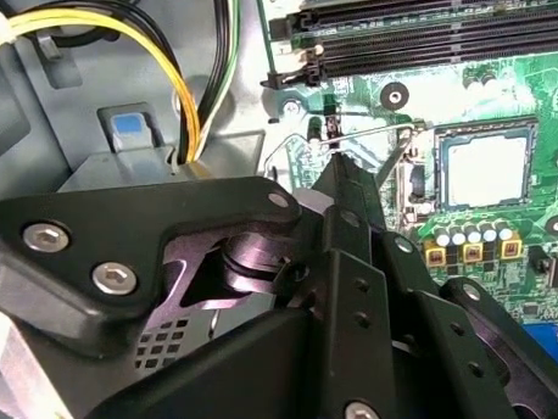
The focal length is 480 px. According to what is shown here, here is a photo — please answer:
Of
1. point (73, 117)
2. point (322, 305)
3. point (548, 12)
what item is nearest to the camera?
point (322, 305)

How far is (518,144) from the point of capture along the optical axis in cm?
20.0

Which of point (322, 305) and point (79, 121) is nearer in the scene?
point (322, 305)

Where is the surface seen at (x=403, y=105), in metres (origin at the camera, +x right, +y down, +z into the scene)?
(0.053, -0.044, 0.201)

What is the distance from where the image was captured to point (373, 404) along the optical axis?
0.221ft

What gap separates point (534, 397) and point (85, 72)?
0.684 ft

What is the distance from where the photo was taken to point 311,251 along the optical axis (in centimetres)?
11.5

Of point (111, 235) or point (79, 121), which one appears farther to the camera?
point (79, 121)

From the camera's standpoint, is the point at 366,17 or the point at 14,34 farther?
the point at 366,17

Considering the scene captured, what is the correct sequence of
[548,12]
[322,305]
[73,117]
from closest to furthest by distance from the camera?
[322,305] → [548,12] → [73,117]

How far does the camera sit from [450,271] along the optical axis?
0.810ft

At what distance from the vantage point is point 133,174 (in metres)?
0.21

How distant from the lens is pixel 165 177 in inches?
8.04

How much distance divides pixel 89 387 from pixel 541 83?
19.6 cm

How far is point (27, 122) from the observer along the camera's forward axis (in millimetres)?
220

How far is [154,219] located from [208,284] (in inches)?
1.17

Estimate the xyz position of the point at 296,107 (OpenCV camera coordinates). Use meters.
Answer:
(0.008, -0.043, 0.204)

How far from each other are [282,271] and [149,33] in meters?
0.09

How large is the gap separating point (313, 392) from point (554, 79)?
0.18m

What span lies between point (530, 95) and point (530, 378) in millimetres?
136

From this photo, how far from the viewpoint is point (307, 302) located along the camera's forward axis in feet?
0.31

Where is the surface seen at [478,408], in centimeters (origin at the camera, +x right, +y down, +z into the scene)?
(3.2, 3.2, 7.4)

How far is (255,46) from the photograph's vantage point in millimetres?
202
